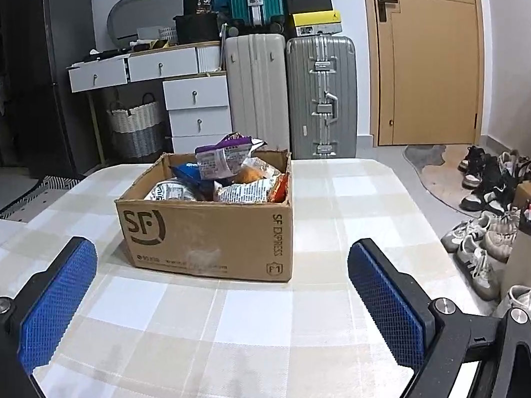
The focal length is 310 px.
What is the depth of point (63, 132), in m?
2.023
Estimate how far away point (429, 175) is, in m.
1.619
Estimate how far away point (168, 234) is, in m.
0.366
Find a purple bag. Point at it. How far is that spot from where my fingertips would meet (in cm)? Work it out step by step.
Where the fingertips would meet: pixel (225, 241), depth ≈ 12.9 cm
Purple bag: pixel (224, 155), depth ≈ 39.2 cm
Ahead = object depth - fingertip depth = 39.2 - 12.9 = 26.3 cm
Right of the fingertips ≈ 0.1 cm
Down from the fingertips ≈ -3.9 cm
Straight-line distance = √(ahead² + right² + down²) = √(26.3² + 0.1² + (-3.9)²) = 26.6 cm
